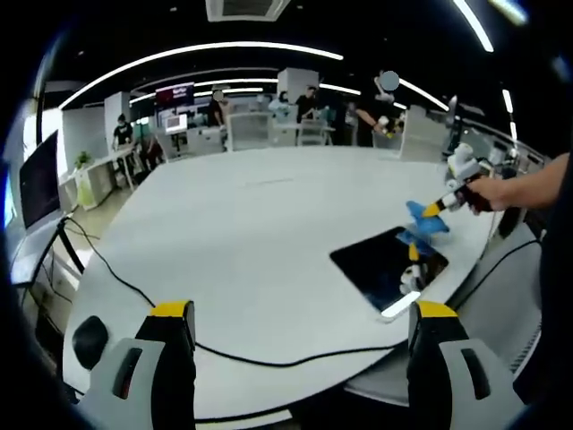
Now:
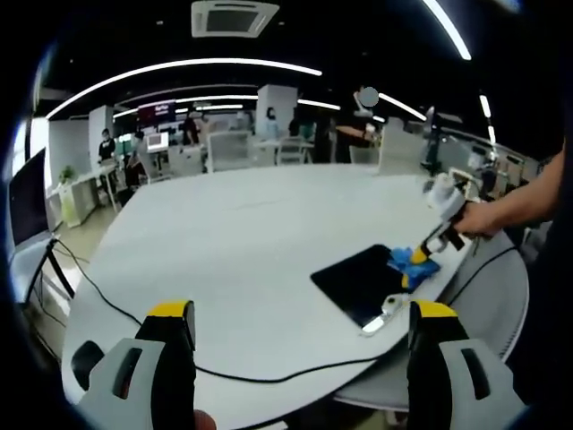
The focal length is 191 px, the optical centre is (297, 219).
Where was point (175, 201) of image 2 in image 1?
[192, 178]
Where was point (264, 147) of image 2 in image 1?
[285, 129]
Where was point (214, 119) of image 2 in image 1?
[234, 102]
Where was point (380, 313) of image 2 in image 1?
[401, 298]
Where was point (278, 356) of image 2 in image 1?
[290, 338]
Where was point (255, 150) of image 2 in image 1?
[276, 131]
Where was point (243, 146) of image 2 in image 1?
[263, 128]
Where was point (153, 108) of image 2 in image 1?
[171, 91]
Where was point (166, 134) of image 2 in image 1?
[184, 117]
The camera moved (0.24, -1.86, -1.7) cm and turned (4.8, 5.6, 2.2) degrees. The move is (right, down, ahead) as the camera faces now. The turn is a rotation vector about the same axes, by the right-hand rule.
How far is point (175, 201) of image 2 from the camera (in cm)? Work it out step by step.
Match in image 1: (192, 178)
Lens distortion: too large to triangulate
Depth ~ 66.0 cm
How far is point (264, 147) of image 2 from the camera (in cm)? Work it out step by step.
Match in image 1: (285, 129)
Lens distortion: too large to triangulate
Depth ~ 297.8 cm
